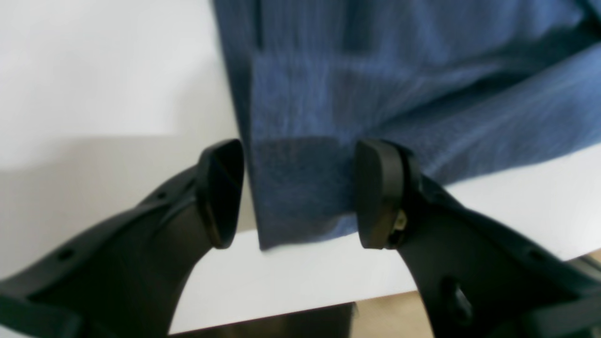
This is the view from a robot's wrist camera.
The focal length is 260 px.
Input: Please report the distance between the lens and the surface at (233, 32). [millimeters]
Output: Depth: 108 millimeters.
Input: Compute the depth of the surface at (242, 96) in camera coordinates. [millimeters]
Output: Looks like 114 millimeters.
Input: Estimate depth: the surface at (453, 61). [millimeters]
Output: Its depth is about 133 millimeters.
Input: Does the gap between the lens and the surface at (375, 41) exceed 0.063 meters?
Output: yep
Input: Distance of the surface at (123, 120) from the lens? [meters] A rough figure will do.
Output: Roughly 0.11 meters from the viewpoint.
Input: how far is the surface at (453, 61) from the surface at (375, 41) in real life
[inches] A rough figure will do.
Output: Close to 2 inches.
